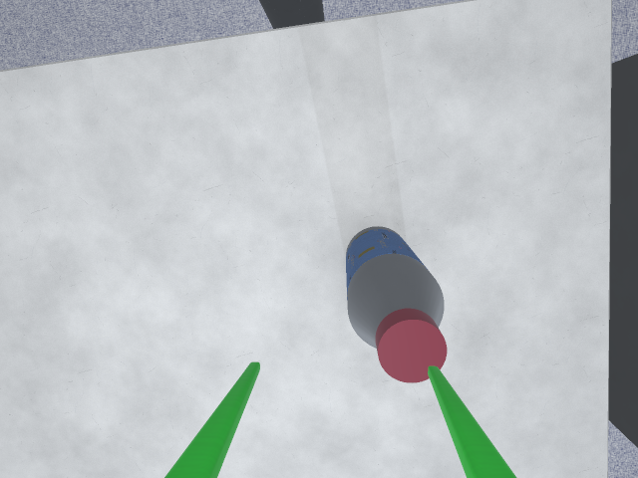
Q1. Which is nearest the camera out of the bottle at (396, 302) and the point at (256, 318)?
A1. For the bottle at (396, 302) versus the point at (256, 318), closer to the camera is the bottle at (396, 302).

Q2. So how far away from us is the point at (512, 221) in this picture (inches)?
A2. The point at (512, 221) appears at a camera distance of 12.7 inches.

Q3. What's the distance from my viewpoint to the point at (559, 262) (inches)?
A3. The point at (559, 262) is at a depth of 12.9 inches.

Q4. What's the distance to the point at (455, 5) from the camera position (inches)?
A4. The z-distance from the camera to the point at (455, 5) is 11.6 inches.

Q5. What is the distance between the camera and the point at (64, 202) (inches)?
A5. Seen from the camera, the point at (64, 202) lies at a depth of 13.5 inches.

